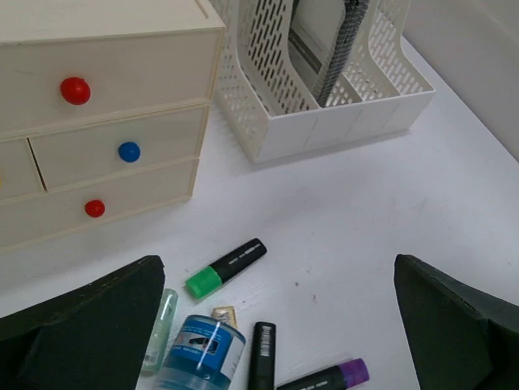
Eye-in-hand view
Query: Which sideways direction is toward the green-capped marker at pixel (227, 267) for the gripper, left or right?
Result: left
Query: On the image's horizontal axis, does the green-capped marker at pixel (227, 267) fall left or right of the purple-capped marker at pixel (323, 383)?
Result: left
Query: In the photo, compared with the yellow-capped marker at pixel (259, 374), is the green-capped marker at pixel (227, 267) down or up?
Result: up
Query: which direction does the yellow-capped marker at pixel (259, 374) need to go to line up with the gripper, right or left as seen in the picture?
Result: right
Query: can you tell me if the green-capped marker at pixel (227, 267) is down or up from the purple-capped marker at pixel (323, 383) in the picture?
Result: up
